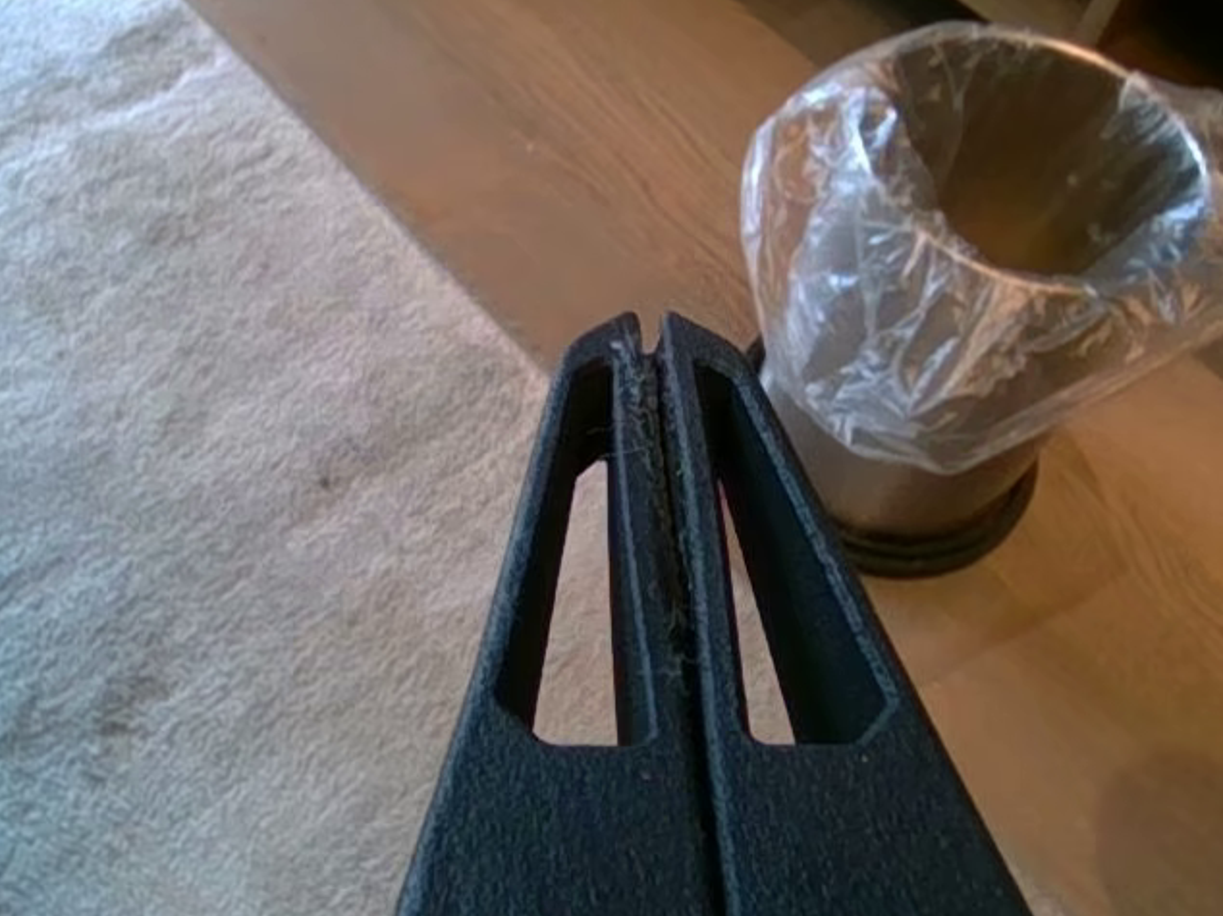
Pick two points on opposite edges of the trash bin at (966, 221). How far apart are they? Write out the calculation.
Physical size ~ 22.8 cm
Edges: (839, 63), (1107, 395)
Size in pixels = sqrt((1107 - 839)**2 + (395 - 63)**2) = 427 px
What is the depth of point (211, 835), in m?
0.76
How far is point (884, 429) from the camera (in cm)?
64.5
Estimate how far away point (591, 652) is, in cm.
81.6
